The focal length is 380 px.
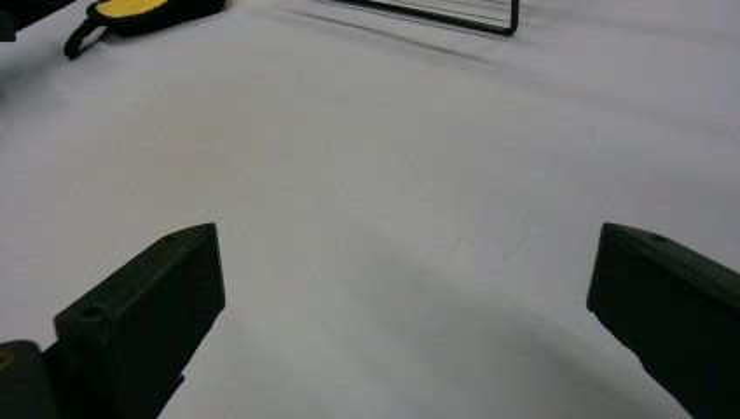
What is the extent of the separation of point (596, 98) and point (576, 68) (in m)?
0.03

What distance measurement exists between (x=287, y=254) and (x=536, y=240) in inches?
4.09

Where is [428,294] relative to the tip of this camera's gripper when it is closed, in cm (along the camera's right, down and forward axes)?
(1.3, 2.3, 3.0)

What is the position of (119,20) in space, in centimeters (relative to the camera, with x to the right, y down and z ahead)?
(-23.8, -18.2, 35.9)

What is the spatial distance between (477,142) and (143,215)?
181mm

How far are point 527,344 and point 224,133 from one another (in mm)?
202

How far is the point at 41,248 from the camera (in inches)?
8.34

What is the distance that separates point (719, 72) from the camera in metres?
0.17

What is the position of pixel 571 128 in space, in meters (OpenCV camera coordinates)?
(0.093, -0.038, 0.172)

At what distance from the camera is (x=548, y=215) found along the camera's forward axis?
150 millimetres

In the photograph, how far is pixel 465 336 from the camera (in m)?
0.13

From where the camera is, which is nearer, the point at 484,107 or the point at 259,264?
the point at 259,264

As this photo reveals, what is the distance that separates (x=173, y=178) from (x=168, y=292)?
0.17m

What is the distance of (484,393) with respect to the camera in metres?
0.12

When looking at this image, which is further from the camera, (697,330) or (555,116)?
(555,116)

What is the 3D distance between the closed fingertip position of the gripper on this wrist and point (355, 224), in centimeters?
5.9

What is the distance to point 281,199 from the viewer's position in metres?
0.19

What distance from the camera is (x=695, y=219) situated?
0.14 metres

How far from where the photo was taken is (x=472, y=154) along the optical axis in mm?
177

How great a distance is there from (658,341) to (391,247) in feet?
0.32

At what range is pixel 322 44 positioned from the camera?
0.888ft

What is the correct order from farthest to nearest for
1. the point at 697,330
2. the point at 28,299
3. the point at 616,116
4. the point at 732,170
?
the point at 28,299 > the point at 616,116 > the point at 732,170 > the point at 697,330

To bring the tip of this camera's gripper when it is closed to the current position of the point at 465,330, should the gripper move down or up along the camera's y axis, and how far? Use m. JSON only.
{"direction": "down", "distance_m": 0.034}

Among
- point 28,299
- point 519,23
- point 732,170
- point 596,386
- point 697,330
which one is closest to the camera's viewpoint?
point 697,330

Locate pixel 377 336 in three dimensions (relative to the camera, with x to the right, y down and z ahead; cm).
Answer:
(0.3, 4.6, 13.7)

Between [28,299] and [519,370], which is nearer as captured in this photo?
[519,370]

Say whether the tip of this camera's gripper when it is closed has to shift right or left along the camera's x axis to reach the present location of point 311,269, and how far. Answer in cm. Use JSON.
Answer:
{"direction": "left", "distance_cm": 3.3}
